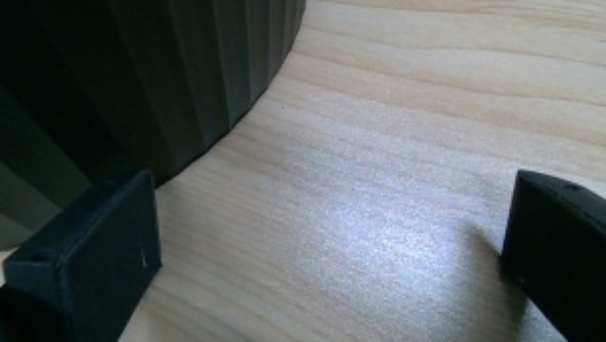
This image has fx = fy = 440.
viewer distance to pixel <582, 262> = 7.1 centimeters
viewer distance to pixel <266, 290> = 10.1 centimeters
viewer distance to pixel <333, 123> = 12.2 centimeters
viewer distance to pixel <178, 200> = 11.1 centimeters
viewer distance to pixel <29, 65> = 6.1 centimeters
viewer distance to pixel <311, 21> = 13.9 centimeters
